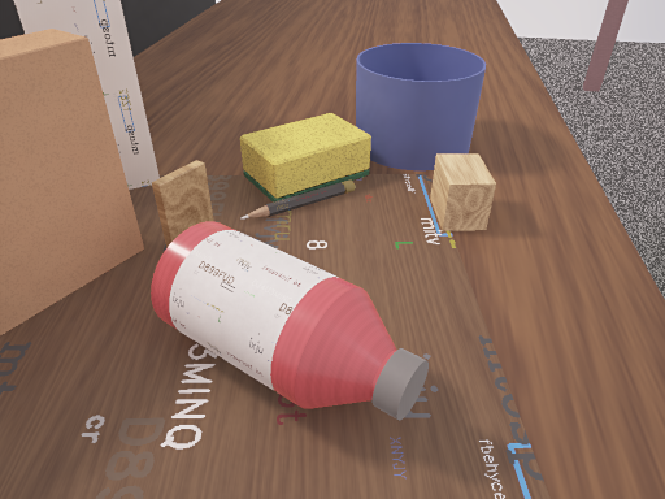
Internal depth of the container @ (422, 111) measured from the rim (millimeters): 81
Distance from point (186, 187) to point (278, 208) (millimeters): 81
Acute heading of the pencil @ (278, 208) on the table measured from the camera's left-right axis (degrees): 31
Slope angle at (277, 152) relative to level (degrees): 0
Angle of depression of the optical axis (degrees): 37
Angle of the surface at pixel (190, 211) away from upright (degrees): 0
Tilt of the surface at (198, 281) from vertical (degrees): 48
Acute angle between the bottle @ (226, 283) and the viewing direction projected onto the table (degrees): 55
